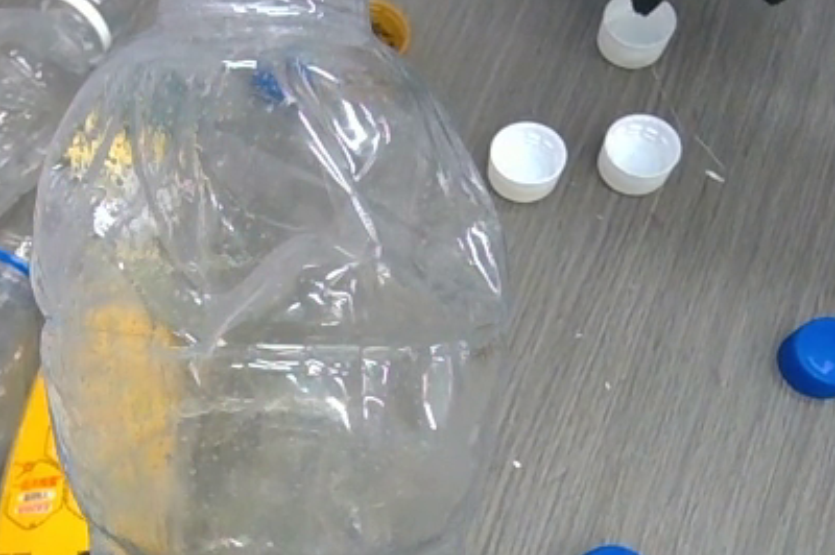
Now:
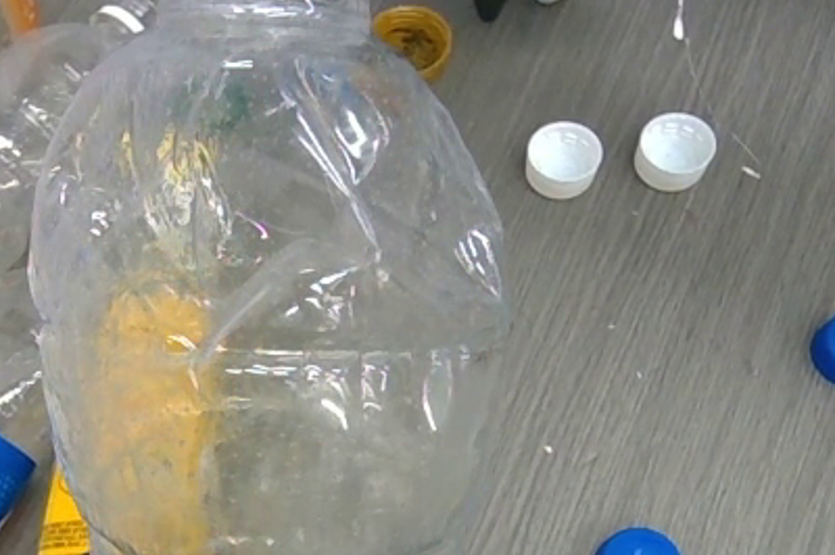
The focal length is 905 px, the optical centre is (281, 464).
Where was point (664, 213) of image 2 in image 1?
[629, 218]
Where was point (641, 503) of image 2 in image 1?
[612, 520]
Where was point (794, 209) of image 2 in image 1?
[758, 215]
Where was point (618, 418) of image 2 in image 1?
[588, 431]
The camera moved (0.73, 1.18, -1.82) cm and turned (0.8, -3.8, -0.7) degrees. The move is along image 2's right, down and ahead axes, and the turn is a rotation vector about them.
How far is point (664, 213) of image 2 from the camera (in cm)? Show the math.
Same point in image 1: (629, 218)
Lens distortion: small
Without the rotation = (629, 218) rotated by (-0.8, 3.8, 0.7) degrees = (701, 229)
Disparity in x = 701 - 664 = 37 px
Pixels from centre = 701 - 281 = 420 px
Depth = (focal length · move right - pixels from centre · move ahead) / disparity = (905 · 0.73 - 420 · (-1.82)) / 37 = (660.65 - (-764.4)) / 37 = 1425.05 / 37 = 38.5 cm
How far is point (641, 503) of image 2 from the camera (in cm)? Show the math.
Same point in image 1: (612, 520)
Lens distortion: small
Without the rotation = (612, 520) rotated by (-0.8, 3.8, 0.7) degrees = (681, 539)
Disparity in x = 681 - 641 = 40 px
Pixels from centre = 681 - 281 = 400 px
Depth = (focal length · move right - pixels from centre · move ahead) / disparity = (905 · 0.73 - 400 · (-1.82)) / 40 = (660.65 - (-728)) / 40 = 1388.65 / 40 = 34.7 cm
